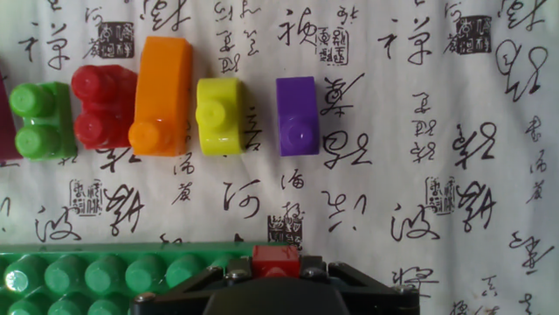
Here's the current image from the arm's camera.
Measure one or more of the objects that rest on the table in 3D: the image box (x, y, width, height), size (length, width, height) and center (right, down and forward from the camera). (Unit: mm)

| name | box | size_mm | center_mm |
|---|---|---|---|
| yellow toy block | [196, 78, 48, 77] | [57, 33, 54] | [-45, -31, 306] |
| orange toy block | [128, 37, 64, 120] | [91, 35, 55] | [-90, -47, 305] |
| purple toy block | [276, 77, 44, 80] | [60, 30, 54] | [14, -32, 305] |

